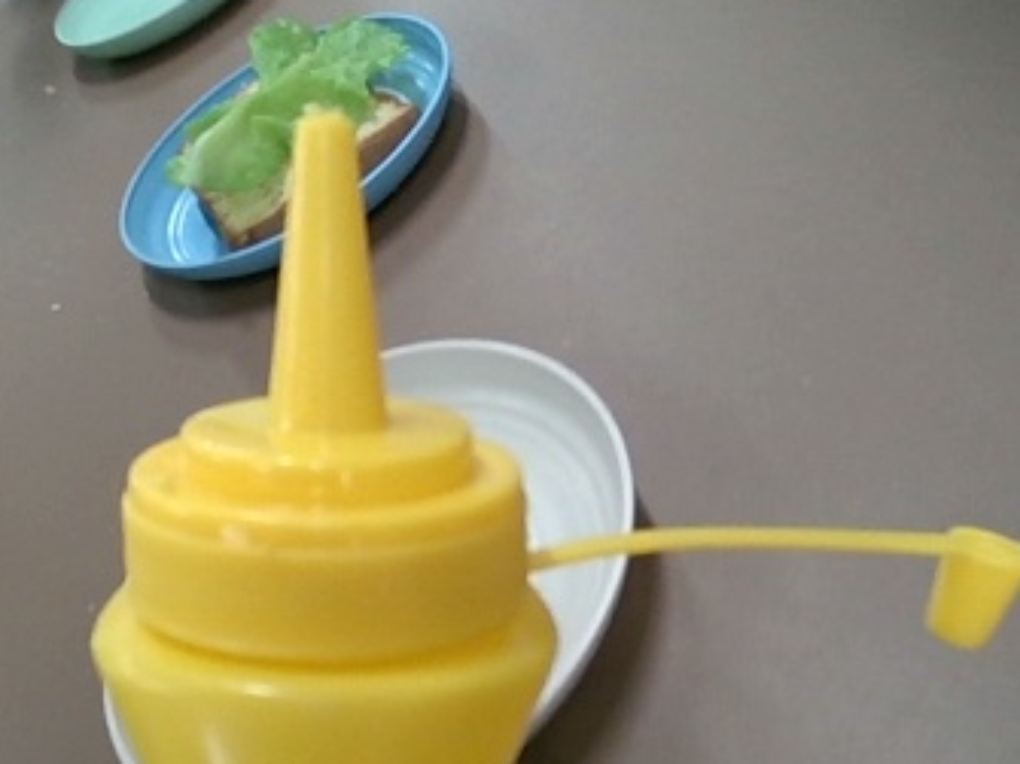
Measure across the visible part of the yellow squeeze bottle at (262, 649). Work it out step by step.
Physical size ≈ 4.2 cm
Edges: (113, 598), (522, 739)
Size in pixels = √((522 − 113)² + (739 − 598)²) = 433 px
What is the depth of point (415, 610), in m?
0.10
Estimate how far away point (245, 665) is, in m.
0.10
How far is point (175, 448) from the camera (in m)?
0.12
